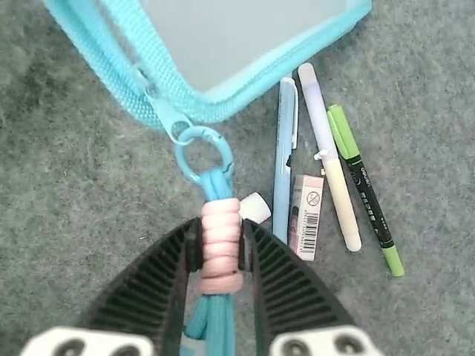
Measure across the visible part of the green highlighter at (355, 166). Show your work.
Actual size: about 14.3 cm
Edges: (331, 106), (399, 276)
Size in pixels = sqrt((399 - 331)^2 + (276 - 106)^2) = 183 px
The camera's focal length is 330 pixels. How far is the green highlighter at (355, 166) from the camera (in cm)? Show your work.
Distance = focal length * actual size / size in pixels = 330 * 14.3 / 183 = 25.8 cm
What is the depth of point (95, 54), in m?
0.127
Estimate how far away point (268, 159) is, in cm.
23.8
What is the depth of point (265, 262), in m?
0.106
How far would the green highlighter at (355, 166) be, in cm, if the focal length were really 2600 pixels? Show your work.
Distance = focal length * actual size / size in pixels = 2600 * 14.3 / 183 = 203.2 cm
